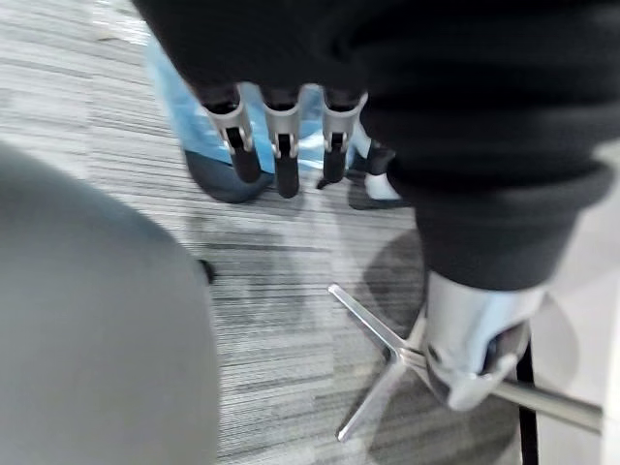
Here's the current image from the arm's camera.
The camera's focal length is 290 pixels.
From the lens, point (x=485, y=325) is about 67 mm away.
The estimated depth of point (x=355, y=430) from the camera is 658 mm.
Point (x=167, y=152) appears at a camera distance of 562 mm.
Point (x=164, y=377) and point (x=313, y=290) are 522 mm apart.
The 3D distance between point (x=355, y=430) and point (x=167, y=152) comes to 708 mm.
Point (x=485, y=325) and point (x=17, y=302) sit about 144 mm from each other.
